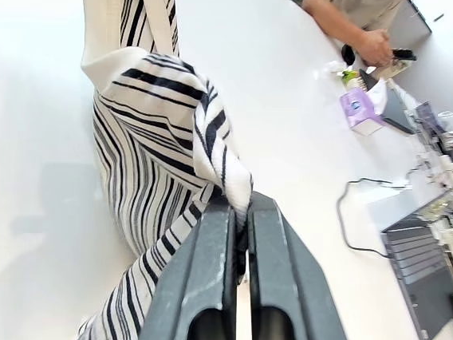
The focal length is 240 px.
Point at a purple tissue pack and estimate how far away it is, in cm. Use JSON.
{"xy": [364, 121], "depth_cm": 71.8}
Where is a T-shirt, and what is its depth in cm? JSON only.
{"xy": [369, 7], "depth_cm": 101.8}
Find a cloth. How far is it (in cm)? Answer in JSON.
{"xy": [167, 157], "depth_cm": 12.3}
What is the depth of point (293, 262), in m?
0.062
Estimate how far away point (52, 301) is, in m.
0.212
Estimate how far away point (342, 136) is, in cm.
68.0
